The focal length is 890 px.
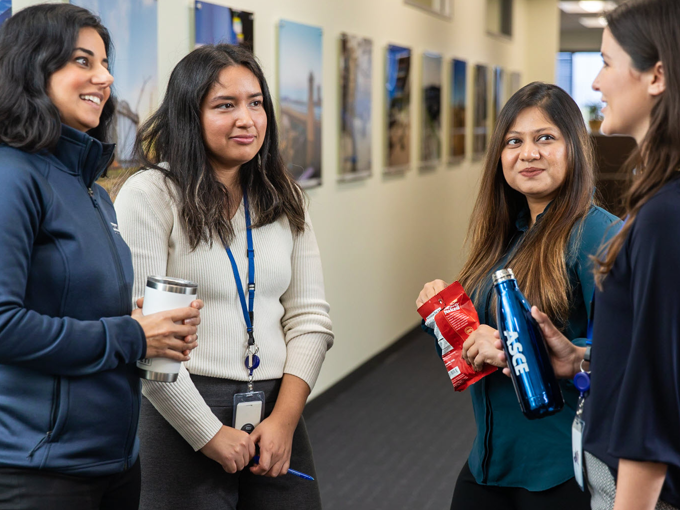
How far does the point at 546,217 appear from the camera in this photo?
5.64ft

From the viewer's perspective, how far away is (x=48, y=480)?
4.52 feet

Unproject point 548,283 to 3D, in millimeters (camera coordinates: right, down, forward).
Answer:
(380, 53, 1605)

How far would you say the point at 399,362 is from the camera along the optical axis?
6246 millimetres

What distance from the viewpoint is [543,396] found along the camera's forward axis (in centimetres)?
142

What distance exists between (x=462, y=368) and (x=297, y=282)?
1.52 feet

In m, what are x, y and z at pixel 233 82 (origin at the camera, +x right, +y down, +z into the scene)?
(-0.21, -0.35, 1.79)

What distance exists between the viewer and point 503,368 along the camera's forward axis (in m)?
1.63

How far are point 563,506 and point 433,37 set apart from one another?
583cm

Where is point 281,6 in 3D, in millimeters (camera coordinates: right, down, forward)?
(-289, -1221, 4374)

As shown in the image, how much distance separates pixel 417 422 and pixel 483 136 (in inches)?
178

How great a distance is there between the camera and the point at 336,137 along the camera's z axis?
508cm

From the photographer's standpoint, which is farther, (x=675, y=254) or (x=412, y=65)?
(x=412, y=65)

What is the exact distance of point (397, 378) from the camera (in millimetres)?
5786

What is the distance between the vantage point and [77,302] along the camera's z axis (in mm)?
1396

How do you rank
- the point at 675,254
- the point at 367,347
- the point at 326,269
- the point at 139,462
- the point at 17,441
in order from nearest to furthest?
the point at 675,254, the point at 17,441, the point at 139,462, the point at 326,269, the point at 367,347

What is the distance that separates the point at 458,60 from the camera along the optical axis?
25.0 feet

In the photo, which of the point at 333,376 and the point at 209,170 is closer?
the point at 209,170

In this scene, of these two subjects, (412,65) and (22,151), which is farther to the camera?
(412,65)

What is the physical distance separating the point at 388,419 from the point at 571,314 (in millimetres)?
3307

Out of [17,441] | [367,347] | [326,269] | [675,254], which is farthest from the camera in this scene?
[367,347]

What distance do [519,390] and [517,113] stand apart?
609 mm

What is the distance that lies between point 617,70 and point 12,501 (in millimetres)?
1084
